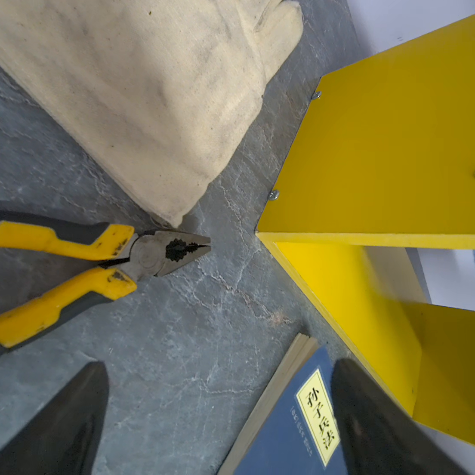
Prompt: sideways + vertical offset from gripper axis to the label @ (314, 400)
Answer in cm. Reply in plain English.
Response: Aligning the claw with the label @ (314, 400) in the gripper frame takes 8.9 cm to the right and 16.3 cm down.

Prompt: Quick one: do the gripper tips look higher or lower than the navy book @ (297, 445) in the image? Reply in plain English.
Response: The gripper tips are higher in the image.

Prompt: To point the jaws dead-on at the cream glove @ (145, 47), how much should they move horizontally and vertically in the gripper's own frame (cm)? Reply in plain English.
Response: The gripper should go 3.8 cm to the left and 9.2 cm up.

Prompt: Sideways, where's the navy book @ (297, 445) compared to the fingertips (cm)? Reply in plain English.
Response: Approximately 6.9 cm to the right.

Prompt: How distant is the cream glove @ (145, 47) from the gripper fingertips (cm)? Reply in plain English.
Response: It measures 16.1 cm.

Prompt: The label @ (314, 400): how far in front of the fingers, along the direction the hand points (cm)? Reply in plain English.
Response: Estimated 9.6 cm.

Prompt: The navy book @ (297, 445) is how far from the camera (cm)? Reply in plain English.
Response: Approximately 24.0 cm.

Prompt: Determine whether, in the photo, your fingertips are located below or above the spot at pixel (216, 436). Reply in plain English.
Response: The fingertips appear above the spot at pixel (216, 436) in the photo.

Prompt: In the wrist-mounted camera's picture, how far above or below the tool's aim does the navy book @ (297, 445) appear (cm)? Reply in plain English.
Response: I'd say 18.1 cm down.

